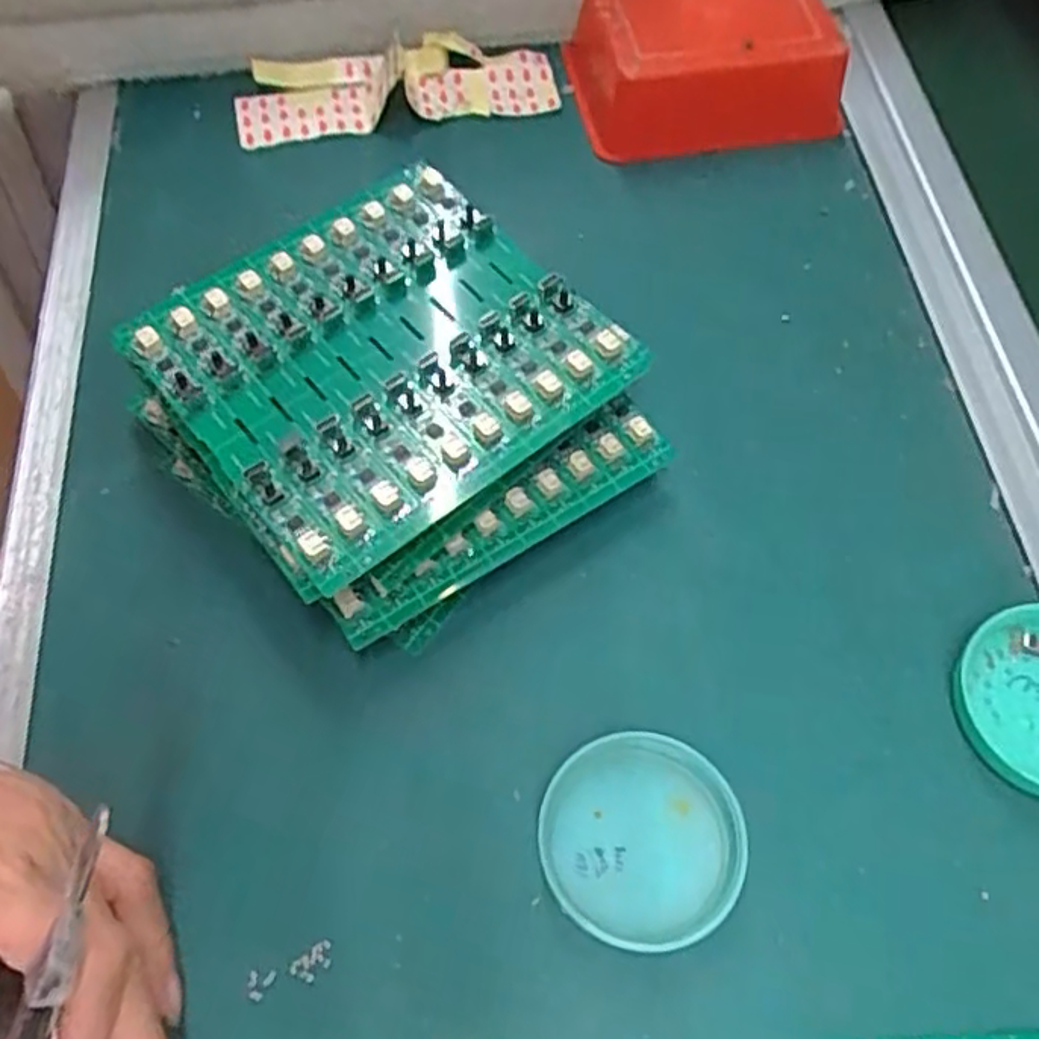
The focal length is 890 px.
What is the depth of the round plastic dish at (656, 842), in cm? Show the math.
Opposite edges: (640, 730), (640, 953)
True size: about 7.2 cm
Size in pixels = 953 - 730 = 223 px
Distance = focal length * true size / size in pixels = 890 * 7.2 / 223 = 28.7 cm
